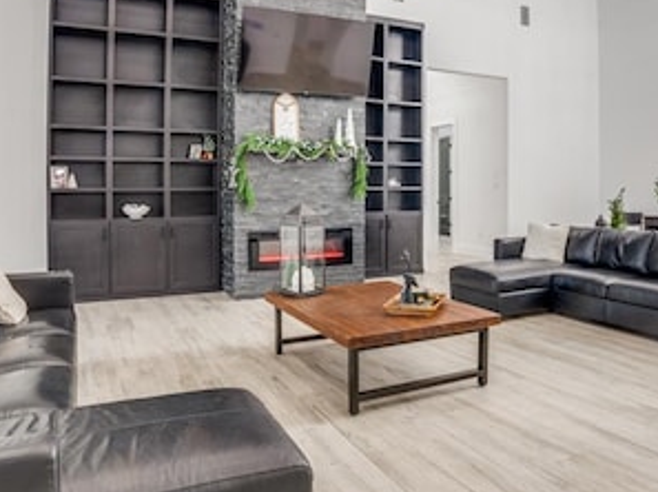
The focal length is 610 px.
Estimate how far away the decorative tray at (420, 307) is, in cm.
369.1
